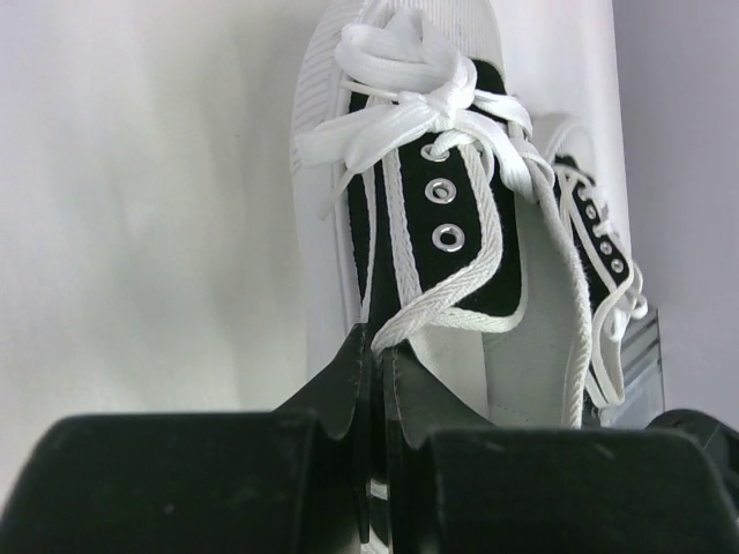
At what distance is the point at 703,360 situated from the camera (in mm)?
580

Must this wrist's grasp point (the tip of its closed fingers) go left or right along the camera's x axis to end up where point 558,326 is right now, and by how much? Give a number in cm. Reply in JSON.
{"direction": "right", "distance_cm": 5.9}

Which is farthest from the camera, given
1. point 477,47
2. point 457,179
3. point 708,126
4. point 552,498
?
point 708,126

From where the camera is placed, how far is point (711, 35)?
49.0cm

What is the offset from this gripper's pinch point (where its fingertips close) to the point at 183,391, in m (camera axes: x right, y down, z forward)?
(-0.090, 0.034, 0.058)

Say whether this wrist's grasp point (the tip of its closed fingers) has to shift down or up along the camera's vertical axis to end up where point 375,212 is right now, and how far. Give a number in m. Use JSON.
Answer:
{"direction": "up", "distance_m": 0.038}

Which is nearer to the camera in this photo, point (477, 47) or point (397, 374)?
point (397, 374)

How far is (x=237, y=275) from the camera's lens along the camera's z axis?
0.733ft

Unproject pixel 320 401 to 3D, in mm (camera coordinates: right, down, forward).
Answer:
(-10, 23, 84)

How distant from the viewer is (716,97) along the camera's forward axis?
0.50 meters

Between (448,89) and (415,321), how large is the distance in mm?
71

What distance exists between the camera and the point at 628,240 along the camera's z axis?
0.55 m

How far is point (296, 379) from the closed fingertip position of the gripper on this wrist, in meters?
0.11

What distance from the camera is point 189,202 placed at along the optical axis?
8.18 inches

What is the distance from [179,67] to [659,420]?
39.9cm

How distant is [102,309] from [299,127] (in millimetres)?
113

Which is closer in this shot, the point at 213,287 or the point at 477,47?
the point at 477,47

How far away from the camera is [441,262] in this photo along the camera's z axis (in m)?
0.12

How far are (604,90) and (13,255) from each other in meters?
0.55

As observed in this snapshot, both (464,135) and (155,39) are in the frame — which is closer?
(464,135)

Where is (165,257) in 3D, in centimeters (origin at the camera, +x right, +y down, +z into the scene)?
(-9.4, -0.9, 20.1)

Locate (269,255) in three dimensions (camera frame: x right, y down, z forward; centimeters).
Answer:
(-5.5, -1.1, 23.5)

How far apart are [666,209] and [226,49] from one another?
1.830 ft

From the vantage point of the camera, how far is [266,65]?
0.758ft

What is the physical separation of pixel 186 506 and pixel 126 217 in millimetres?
190

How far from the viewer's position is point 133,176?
19.2cm

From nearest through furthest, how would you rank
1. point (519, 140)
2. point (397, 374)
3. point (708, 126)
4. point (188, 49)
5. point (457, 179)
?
point (397, 374) < point (457, 179) < point (519, 140) < point (188, 49) < point (708, 126)
